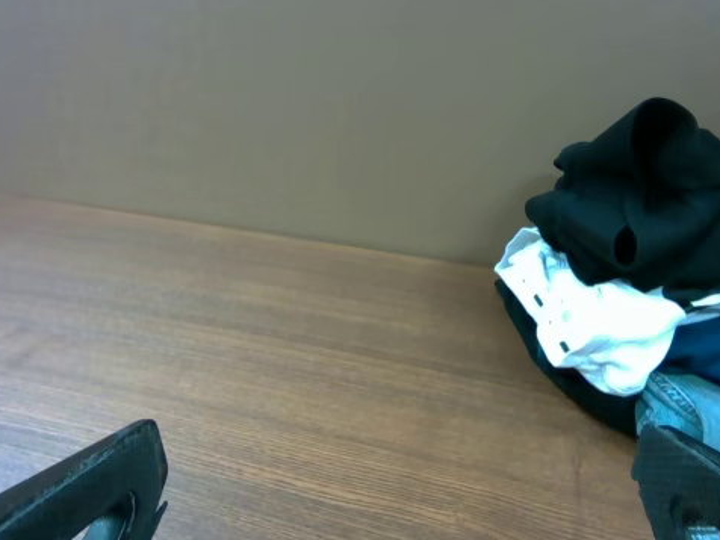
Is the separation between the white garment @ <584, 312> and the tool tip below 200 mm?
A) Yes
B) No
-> B)
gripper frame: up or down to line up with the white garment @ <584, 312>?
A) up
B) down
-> B)
